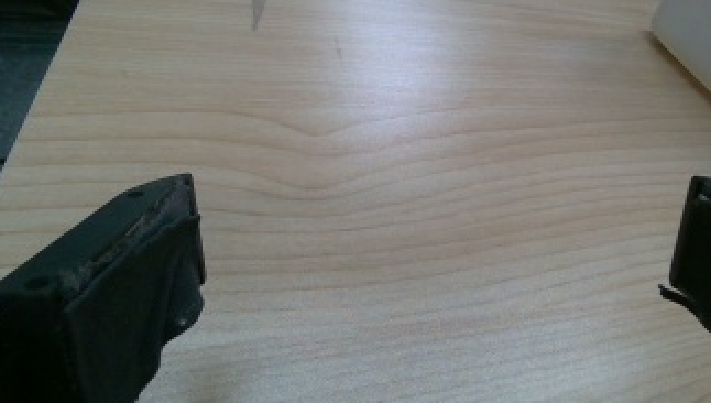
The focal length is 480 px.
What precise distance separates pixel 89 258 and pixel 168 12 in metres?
0.219

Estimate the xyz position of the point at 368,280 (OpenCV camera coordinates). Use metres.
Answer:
(0.005, 0.026, 0.162)

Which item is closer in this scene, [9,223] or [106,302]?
[106,302]

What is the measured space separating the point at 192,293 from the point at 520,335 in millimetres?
110

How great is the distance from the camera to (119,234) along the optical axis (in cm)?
7.0

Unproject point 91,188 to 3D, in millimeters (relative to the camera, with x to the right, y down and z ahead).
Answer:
(-91, -5, 172)

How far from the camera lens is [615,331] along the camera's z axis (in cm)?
16.0

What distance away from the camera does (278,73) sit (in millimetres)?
227

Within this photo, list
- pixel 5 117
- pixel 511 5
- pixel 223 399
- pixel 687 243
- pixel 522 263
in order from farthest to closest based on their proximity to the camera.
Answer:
pixel 5 117, pixel 511 5, pixel 522 263, pixel 223 399, pixel 687 243

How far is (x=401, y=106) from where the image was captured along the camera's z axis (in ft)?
0.735

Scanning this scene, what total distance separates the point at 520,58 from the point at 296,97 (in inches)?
5.37

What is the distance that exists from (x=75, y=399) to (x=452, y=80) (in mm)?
218

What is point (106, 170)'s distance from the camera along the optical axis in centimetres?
17.8

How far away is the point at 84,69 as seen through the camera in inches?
8.29

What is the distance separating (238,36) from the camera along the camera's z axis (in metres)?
0.242

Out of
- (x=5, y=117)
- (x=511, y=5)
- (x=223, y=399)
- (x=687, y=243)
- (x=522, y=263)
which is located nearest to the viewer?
(x=687, y=243)

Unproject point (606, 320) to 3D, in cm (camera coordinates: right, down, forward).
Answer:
(8.8, 4.2, 16.2)

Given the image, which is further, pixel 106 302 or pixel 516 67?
pixel 516 67

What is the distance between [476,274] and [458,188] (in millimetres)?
41

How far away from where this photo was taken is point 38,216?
162 mm

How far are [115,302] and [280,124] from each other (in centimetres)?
14.5

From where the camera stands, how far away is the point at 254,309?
0.151 meters
